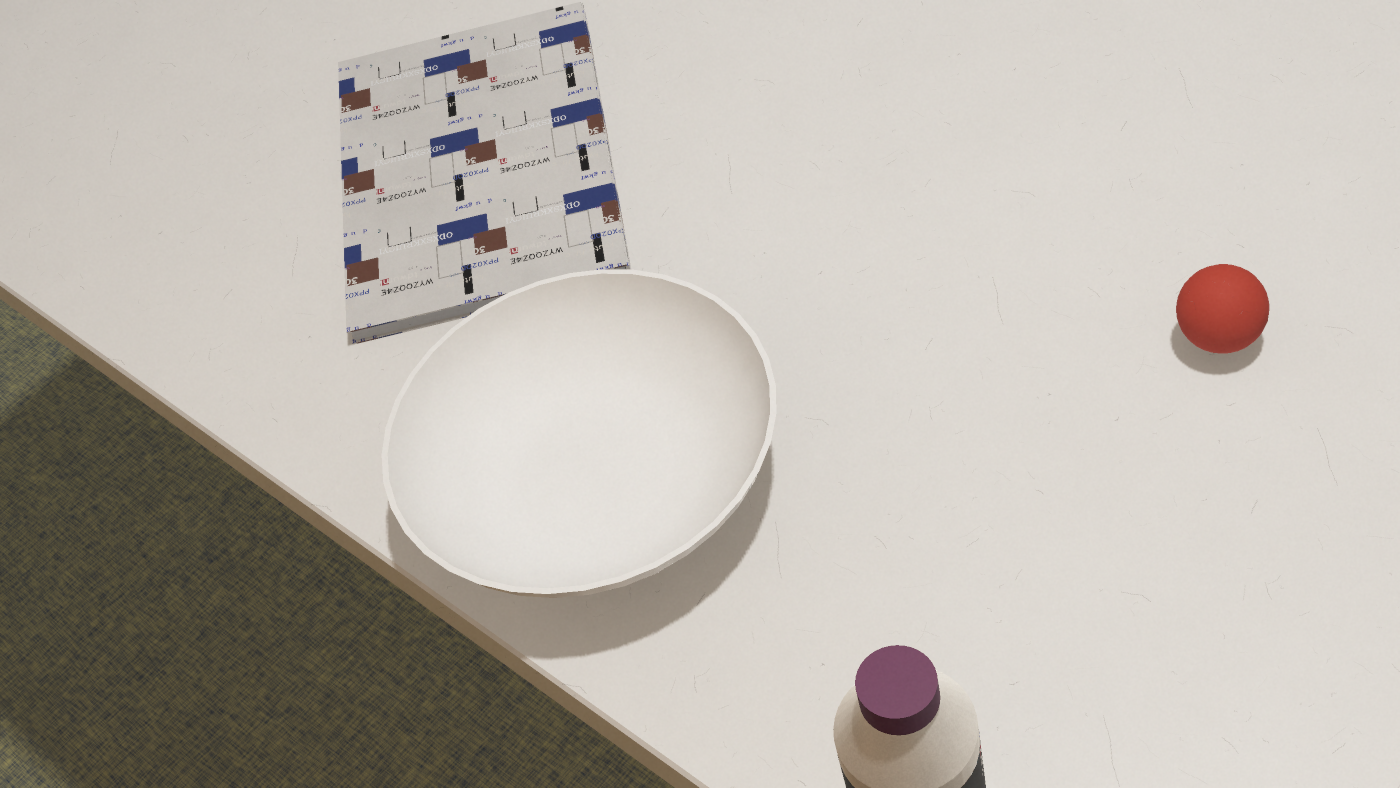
Operator: Range to the book at (473,171)?
Robot: 1008 mm
Operator: How far off is the bottle at (907,726) from whoever took this picture?
Robot: 631 mm
Operator: Is the spot at pixel (503,676) nearer to the camera than the bowl at (579,433), or the other way round?
Robot: the bowl at (579,433)
Operator: Compare the spot at pixel (926,700) with the ball at (1222,308): which one is closer to the camera?
Robot: the spot at pixel (926,700)
Operator: Hey, which is nearer the camera, the spot at pixel (491,409) or the spot at pixel (485,56)?
Robot: the spot at pixel (491,409)
